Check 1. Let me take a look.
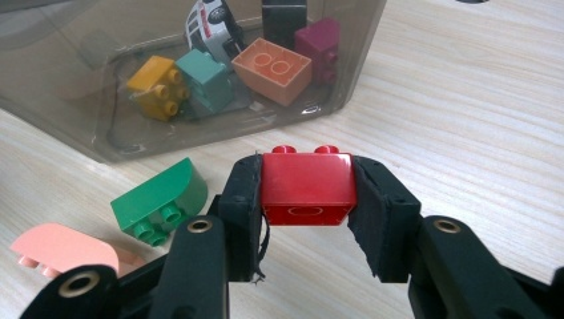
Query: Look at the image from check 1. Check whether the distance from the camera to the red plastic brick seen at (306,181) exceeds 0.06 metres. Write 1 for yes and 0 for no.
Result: 1
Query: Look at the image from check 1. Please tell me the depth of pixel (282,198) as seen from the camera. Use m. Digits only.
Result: 0.095
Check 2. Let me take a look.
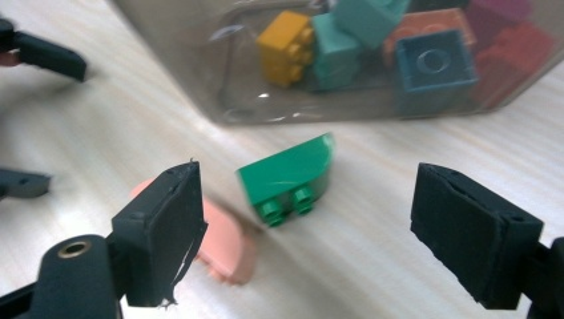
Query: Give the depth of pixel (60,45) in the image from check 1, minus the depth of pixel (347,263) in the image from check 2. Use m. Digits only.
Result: -0.028
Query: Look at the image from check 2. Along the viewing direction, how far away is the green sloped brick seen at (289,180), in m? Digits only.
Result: 0.131
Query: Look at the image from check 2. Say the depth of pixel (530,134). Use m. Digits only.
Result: 0.162
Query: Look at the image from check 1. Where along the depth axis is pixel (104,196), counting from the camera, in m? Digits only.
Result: 0.192
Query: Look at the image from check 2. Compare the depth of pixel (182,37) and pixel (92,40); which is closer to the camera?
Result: pixel (182,37)
